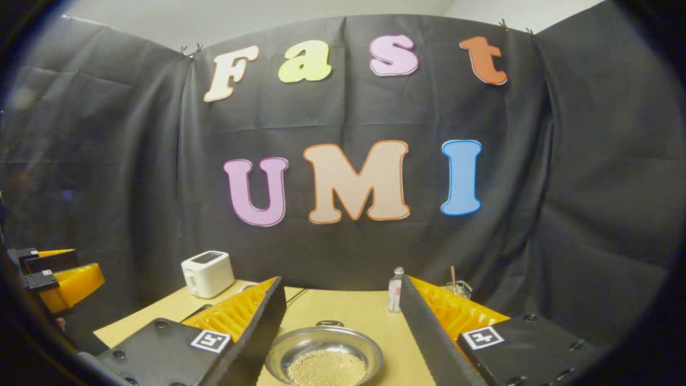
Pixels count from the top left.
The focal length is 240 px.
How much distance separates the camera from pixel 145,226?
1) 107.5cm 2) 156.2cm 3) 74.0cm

3

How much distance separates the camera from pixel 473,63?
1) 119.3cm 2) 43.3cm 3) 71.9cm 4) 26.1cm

3

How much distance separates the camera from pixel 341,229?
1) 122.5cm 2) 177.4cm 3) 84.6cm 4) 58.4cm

3

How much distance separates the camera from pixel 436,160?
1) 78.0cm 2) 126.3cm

1

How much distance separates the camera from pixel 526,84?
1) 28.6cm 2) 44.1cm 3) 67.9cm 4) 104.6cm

3

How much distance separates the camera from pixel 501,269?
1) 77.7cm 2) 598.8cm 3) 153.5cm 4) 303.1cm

1

